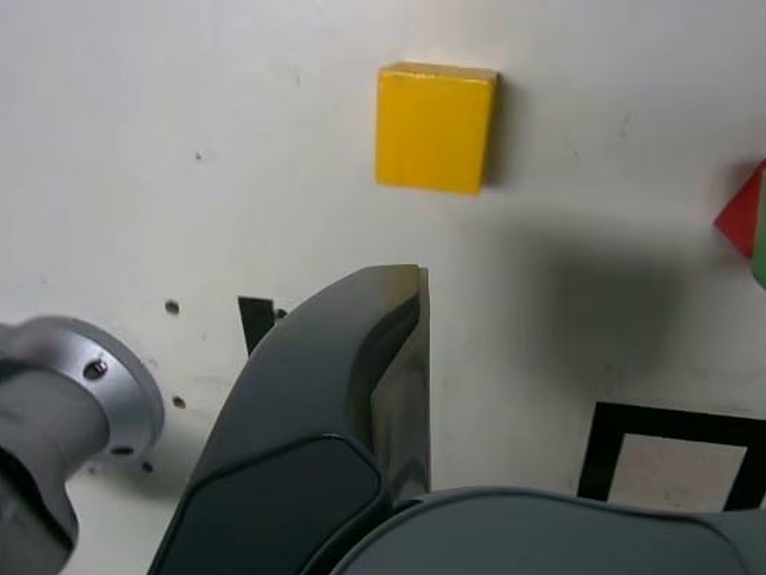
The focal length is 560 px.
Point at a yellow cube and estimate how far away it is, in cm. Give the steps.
Location: (433, 107)
Edge pixels: (378, 120), (486, 133)
Size in the image = sqrt((486 - 378)^2 + (133 - 120)^2) = 109 px
Real size ≈ 3.9 cm
Depth = focal length * real size / size in the image = 560 * 3.9 / 109 = 20.0 cm
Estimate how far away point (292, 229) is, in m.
0.265
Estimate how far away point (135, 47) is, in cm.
23.5
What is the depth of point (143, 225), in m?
0.278
